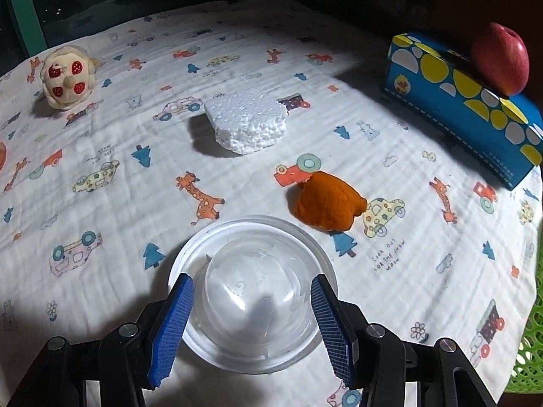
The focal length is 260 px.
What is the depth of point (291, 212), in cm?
18.6
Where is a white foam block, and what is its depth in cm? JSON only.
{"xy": [246, 119], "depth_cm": 20.1}
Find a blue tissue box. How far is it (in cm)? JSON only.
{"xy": [427, 75], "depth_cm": 21.1}
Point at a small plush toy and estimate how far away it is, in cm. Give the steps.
Position in the image: (329, 204)
Opposite edges: (319, 228), (339, 178)
Apparent size = √((339 - 319)² + (228 - 178)²) = 54 px
Actual size ≈ 3.8 cm
Distance from the camera = focal length × actual size / apparent size = 260 × 3.8 / 54 = 18.3 cm
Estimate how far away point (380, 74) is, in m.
0.309
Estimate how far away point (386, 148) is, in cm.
22.4
